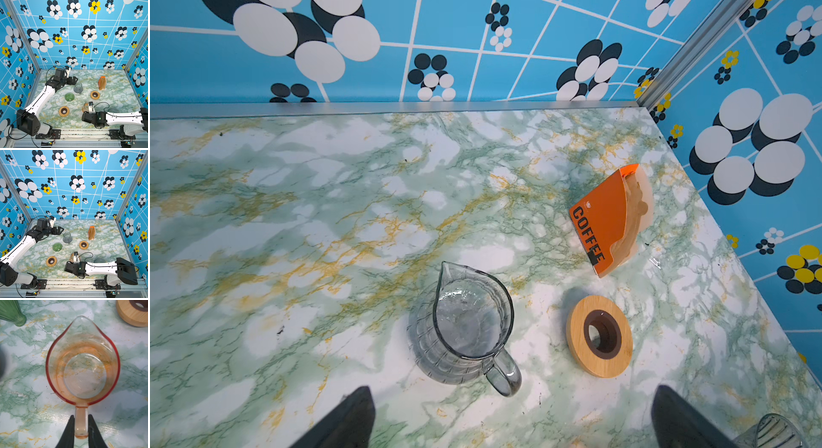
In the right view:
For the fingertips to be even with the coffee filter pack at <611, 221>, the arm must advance 31.6 cm.
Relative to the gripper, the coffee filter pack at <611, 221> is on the right.
